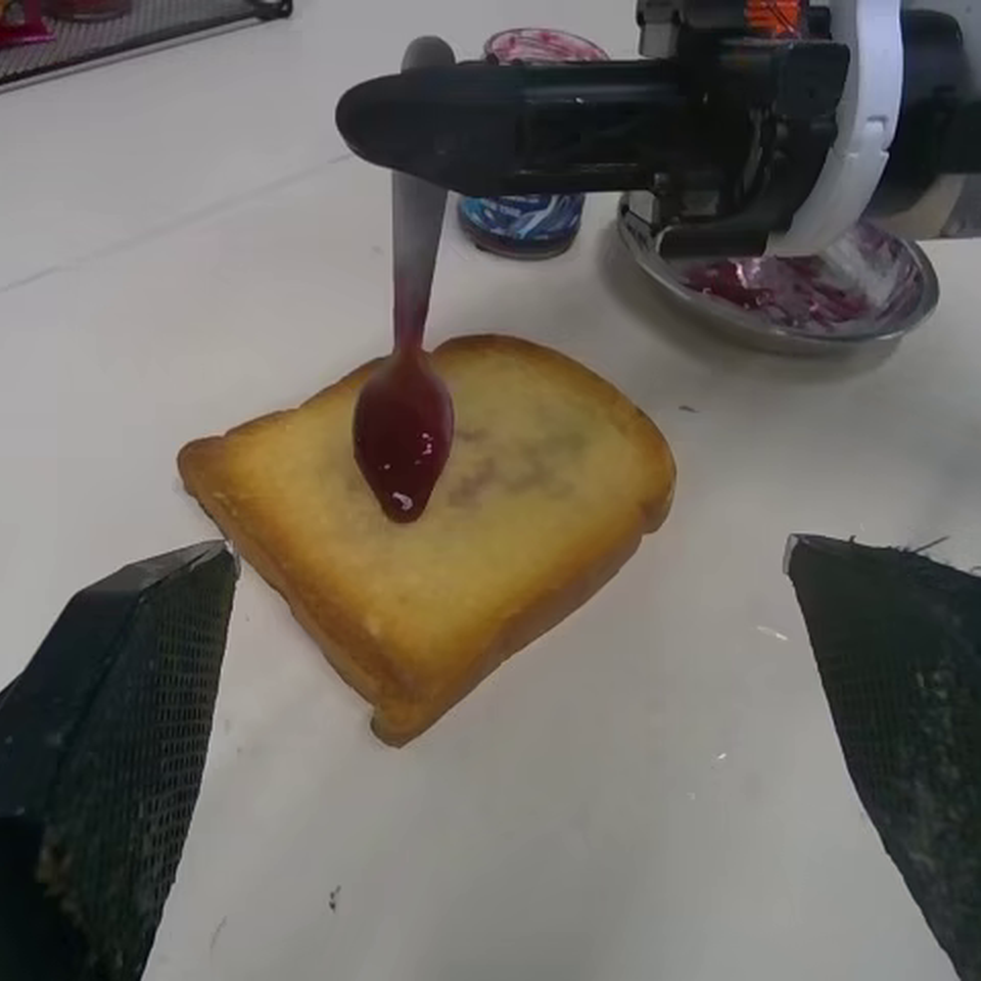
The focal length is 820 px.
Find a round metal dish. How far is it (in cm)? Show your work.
Position in the image: (879, 266)
Edge pixels: (652, 276), (936, 298)
Span in the image = sqrt((936 - 652)**2 + (298 - 276)**2) = 285 px
Actual span ~ 11.5 cm
Distance from the camera = focal length * actual span / span in the image = 820 * 11.5 / 285 = 33.1 cm
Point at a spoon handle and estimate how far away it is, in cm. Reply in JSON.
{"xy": [415, 199], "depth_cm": 19.6}
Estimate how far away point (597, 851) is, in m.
0.193
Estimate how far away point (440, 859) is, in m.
0.189
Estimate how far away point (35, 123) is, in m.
0.399
